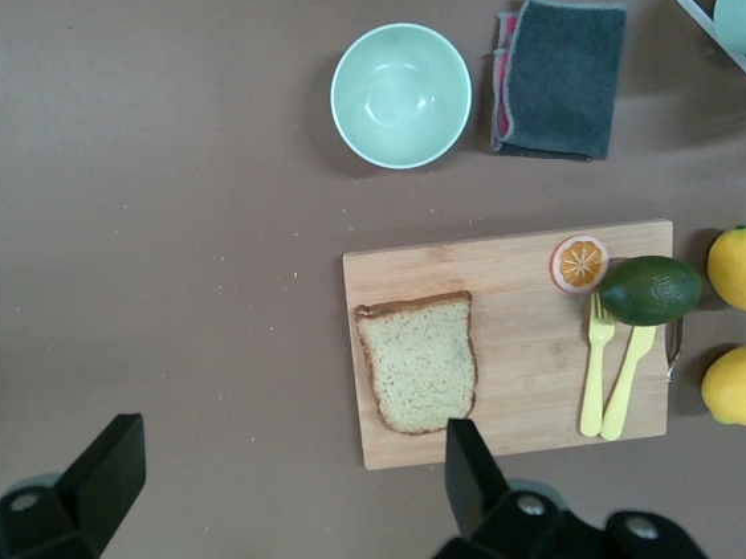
Query: If one sentence says the cutting board at (529, 326) is not left of centre and another says the cutting board at (529, 326) is not right of centre, which sentence is wrong, the first or the second?
Result: the second
Query: Splitting the image down the middle, would the right piece hold more or less of the cutting board at (529, 326) than the left piece?
Result: more
